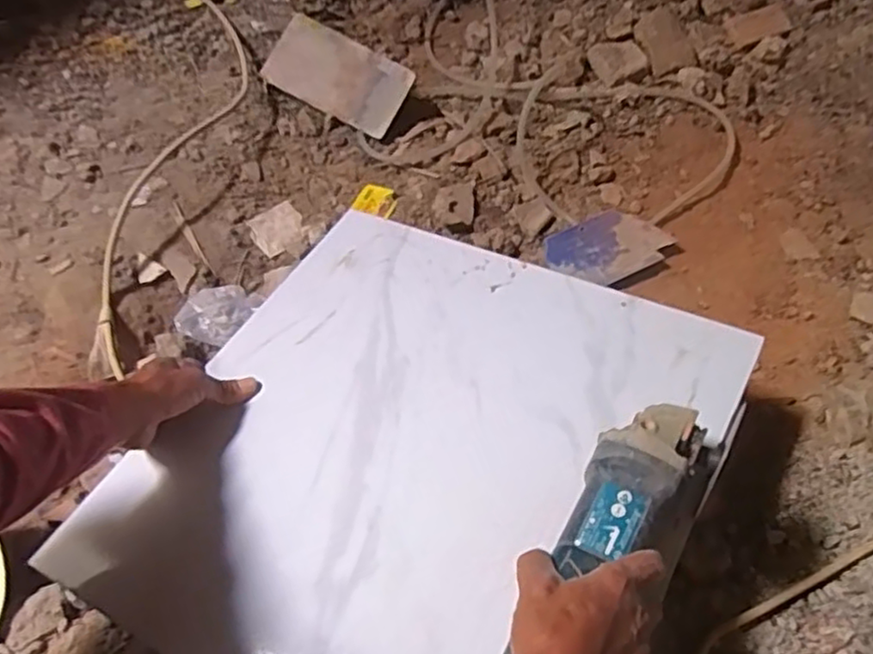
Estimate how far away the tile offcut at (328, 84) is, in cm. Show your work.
Endpoints: (275, 44), (400, 109)
True span ~ 20.8 cm
Apparent span = sqrt((400 - 275)**2 + (109 - 44)**2) = 141 px
Focal length ~ 680 px
Depth = focal length * true span / apparent span = 680 * 20.8 / 141 = 100.3 cm
